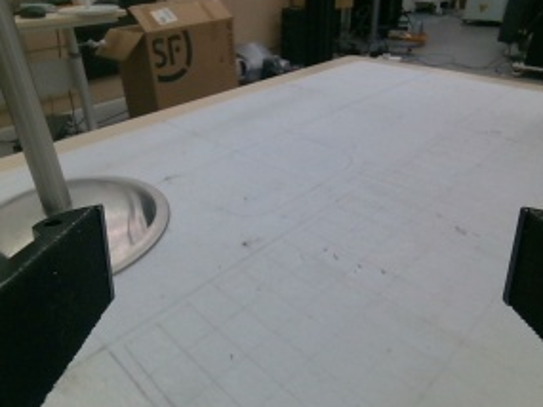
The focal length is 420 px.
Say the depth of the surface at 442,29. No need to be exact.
Estimated at 459 cm.
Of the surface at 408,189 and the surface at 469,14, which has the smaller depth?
The surface at 408,189 is closer.
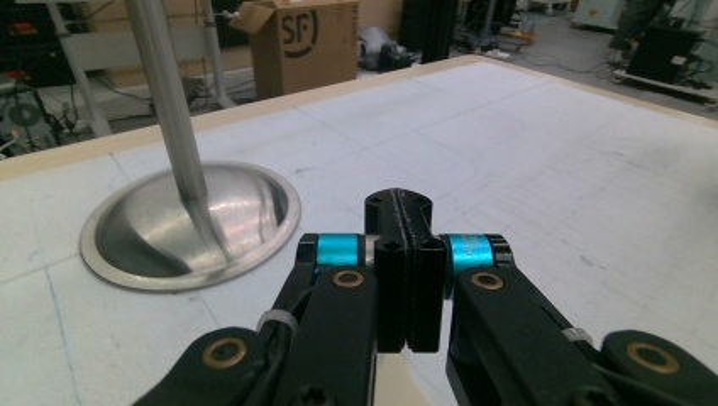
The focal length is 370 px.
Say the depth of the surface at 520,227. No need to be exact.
Estimated at 28 cm.
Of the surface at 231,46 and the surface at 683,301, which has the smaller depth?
The surface at 683,301 is closer.
